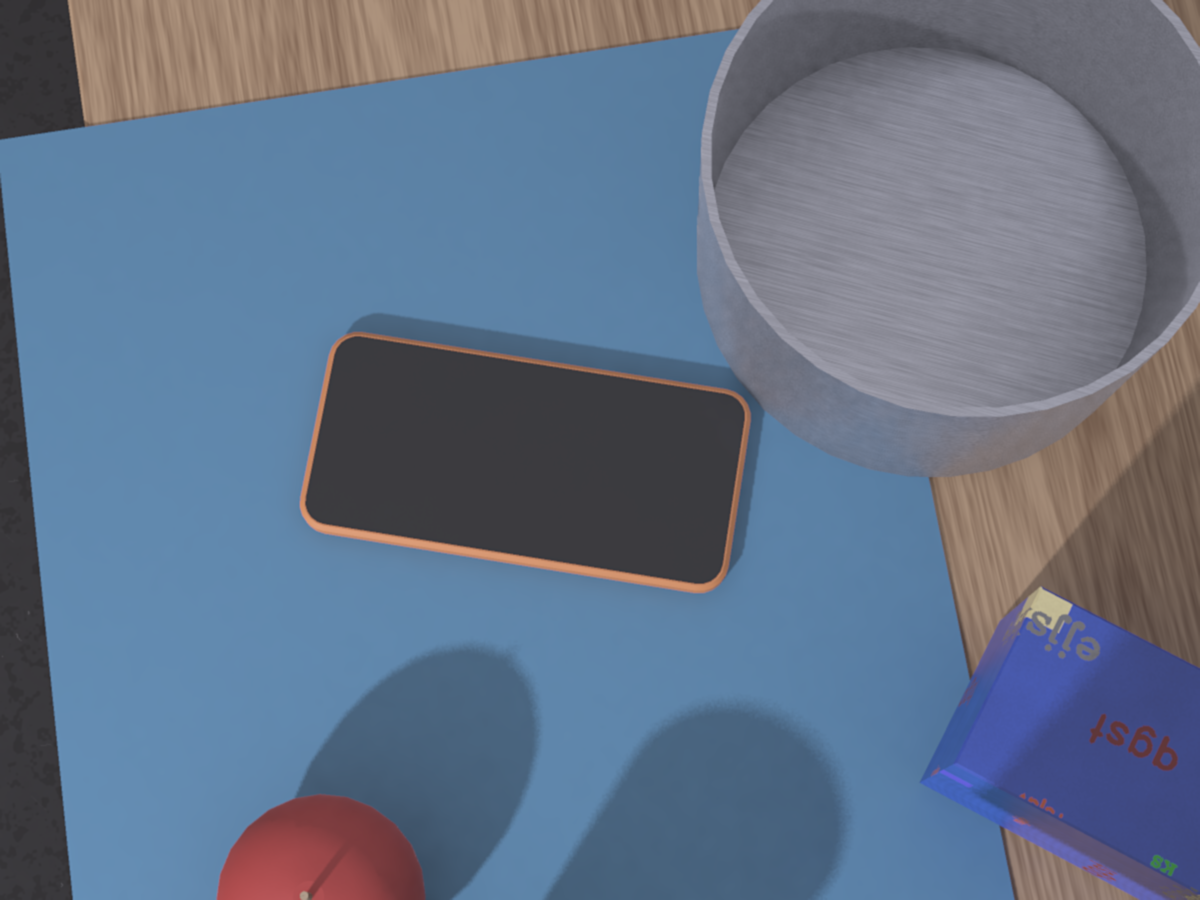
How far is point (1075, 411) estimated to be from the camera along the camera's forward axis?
0.674m

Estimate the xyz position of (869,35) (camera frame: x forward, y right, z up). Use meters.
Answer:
(0.760, 0.097, 0.150)

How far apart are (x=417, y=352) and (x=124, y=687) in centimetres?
15.4

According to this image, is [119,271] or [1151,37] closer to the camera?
[1151,37]

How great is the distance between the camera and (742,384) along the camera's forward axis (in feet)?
2.452

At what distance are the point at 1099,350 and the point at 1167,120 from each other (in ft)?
0.280

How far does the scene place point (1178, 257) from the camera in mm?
711

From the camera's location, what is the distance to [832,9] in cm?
72.6

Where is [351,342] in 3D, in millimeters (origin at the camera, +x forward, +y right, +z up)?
(743, -88, 38)

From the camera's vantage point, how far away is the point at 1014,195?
76.1 cm

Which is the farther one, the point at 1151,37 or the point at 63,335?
the point at 63,335

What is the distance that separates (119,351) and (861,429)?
0.266 meters

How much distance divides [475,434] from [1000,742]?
212 millimetres

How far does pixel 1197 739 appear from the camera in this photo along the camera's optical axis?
64.7 centimetres

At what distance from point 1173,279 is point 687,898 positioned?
0.266 m

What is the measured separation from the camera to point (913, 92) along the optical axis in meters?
0.770

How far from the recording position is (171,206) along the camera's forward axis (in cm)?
76.4

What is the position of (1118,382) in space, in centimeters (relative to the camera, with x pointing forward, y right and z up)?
(66.0, 16.3, 2.1)

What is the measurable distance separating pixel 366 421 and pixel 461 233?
0.080 metres

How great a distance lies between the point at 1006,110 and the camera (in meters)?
0.768
